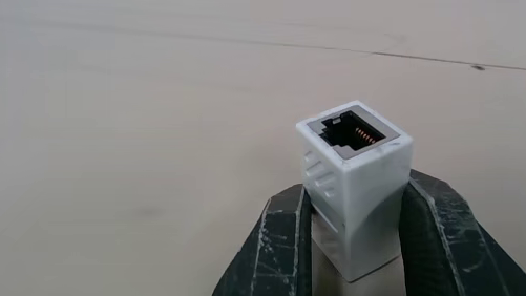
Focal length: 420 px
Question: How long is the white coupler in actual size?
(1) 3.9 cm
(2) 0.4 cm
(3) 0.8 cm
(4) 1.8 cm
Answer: 1

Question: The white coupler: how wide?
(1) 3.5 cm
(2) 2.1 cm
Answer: 2

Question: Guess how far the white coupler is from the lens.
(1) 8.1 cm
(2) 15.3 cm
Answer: 1

